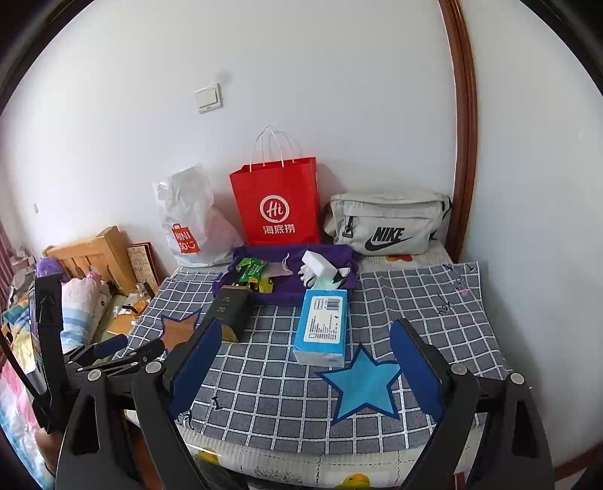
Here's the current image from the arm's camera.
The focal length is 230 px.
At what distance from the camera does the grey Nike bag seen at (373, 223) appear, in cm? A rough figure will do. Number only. 62
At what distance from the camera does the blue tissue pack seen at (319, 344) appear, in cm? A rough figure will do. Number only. 38
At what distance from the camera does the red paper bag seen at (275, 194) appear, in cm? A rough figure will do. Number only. 62
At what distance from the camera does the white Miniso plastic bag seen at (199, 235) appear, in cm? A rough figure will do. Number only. 62
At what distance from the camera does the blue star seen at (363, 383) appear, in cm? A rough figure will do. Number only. 36
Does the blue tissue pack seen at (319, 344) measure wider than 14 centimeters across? no
